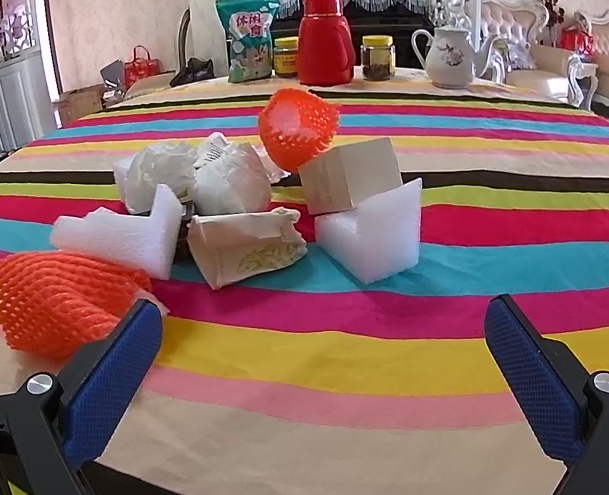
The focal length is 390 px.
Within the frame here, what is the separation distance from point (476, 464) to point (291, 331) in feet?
0.484

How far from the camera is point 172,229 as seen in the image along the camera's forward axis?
283mm

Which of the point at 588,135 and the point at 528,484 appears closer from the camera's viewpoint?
the point at 528,484

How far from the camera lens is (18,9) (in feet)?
7.383

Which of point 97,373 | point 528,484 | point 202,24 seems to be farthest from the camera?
point 202,24

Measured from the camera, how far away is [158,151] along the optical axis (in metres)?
0.330

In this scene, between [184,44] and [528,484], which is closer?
[528,484]

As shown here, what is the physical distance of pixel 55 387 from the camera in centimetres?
6.9

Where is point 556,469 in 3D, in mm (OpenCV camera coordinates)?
(130, 126, 149)

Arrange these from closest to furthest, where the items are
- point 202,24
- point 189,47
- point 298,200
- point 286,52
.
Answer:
point 298,200, point 286,52, point 202,24, point 189,47

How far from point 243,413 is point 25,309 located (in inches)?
6.26

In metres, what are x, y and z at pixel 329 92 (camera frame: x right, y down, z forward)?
(0.054, -0.338, 0.797)

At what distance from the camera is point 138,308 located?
0.344ft

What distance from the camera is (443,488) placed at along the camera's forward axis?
159 millimetres

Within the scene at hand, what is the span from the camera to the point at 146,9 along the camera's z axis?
3.309m

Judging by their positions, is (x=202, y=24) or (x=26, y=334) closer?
(x=26, y=334)

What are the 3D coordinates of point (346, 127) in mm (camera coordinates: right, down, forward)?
(66, -190, 594)

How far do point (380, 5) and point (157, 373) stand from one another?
2789 mm

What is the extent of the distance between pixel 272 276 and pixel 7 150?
12.121ft

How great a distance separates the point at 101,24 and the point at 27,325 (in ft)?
14.593

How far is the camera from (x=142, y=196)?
12.96 inches

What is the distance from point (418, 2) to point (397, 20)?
23.1 centimetres

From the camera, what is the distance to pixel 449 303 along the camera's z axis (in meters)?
0.268
